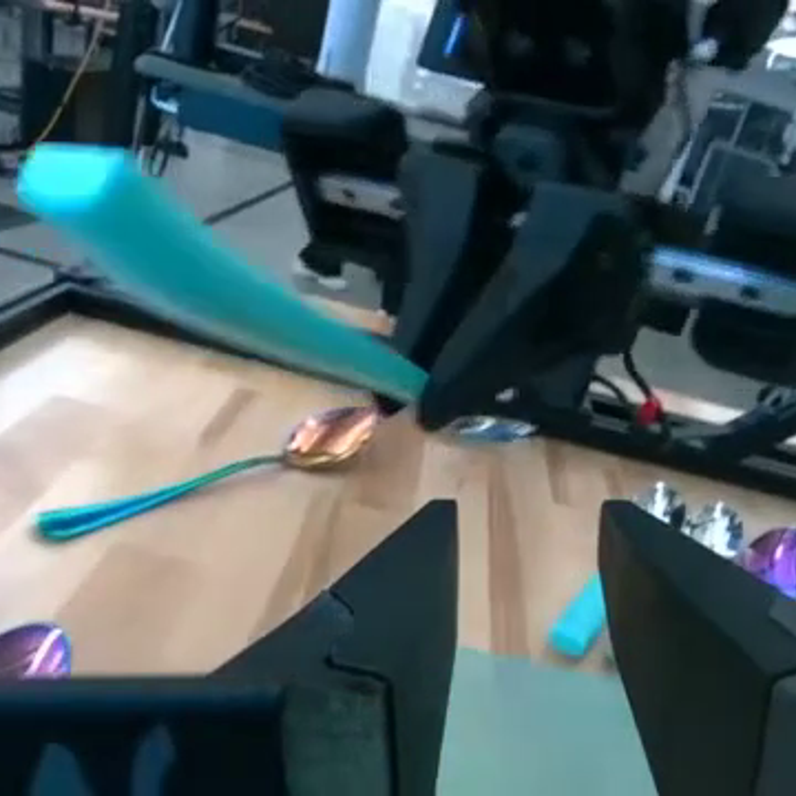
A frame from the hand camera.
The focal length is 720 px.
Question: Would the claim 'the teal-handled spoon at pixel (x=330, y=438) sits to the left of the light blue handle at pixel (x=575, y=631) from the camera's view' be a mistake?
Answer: No

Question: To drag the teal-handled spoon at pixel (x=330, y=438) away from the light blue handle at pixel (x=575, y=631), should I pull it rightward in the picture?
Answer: No

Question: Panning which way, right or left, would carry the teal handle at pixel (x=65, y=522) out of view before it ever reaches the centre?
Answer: Right

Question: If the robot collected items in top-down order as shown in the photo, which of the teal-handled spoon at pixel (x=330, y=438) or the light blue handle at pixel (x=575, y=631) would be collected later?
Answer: The light blue handle

